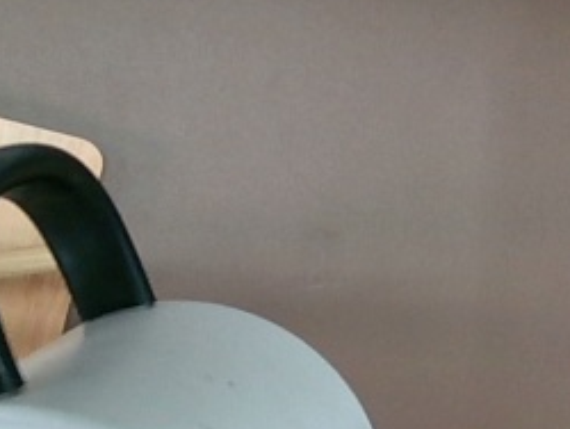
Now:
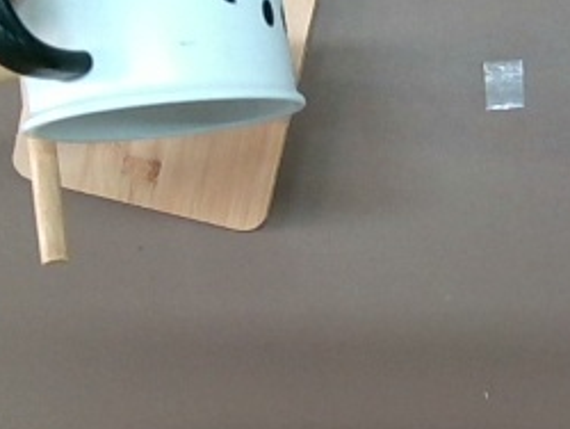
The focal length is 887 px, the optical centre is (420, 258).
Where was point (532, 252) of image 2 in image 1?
out of view
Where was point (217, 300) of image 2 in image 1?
out of view
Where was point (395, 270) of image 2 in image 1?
out of view
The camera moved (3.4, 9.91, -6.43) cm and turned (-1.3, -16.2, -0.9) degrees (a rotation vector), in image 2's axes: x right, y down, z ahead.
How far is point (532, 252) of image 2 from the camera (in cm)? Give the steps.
Same point in image 1: out of view, so can't triangulate
Depth by eye ~ 56.6 cm
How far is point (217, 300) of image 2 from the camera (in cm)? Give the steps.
Same point in image 1: out of view, so can't triangulate
Depth by eye ~ 56.7 cm
